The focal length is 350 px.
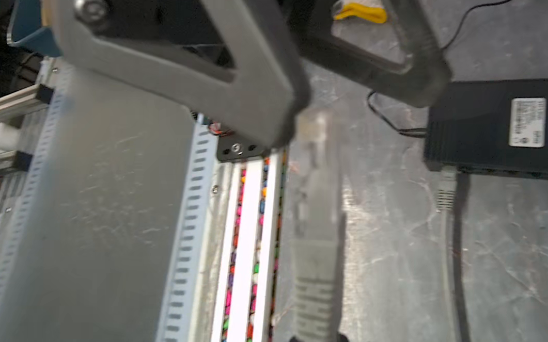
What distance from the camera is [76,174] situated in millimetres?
572

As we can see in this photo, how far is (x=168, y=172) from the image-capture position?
461 millimetres

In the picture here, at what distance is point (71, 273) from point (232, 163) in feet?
0.909

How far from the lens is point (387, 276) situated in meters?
0.279

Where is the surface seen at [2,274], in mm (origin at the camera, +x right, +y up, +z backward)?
(-410, -148, -594)

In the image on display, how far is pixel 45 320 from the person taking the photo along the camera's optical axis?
1.652 ft

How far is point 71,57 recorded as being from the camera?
0.100 meters

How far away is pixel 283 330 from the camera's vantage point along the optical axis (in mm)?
315

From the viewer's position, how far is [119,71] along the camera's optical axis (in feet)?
0.309

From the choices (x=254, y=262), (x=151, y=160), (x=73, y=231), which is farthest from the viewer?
(x=73, y=231)

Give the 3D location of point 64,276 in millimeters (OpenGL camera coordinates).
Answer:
(-278, -132, -511)

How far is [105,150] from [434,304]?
1.598ft

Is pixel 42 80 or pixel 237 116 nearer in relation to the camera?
pixel 237 116

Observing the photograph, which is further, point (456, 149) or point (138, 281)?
point (138, 281)

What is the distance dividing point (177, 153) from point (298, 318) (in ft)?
1.311

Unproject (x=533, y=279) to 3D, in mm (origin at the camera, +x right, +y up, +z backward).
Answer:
(180, -70, -224)

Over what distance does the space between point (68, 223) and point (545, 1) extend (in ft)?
2.053

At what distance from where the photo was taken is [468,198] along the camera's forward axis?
26.1cm

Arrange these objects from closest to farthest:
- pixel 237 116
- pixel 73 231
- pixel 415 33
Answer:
1. pixel 237 116
2. pixel 415 33
3. pixel 73 231

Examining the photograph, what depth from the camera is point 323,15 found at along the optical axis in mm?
140

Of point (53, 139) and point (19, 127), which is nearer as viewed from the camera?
point (53, 139)

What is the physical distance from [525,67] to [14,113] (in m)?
0.855

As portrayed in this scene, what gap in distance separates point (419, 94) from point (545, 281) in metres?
0.199
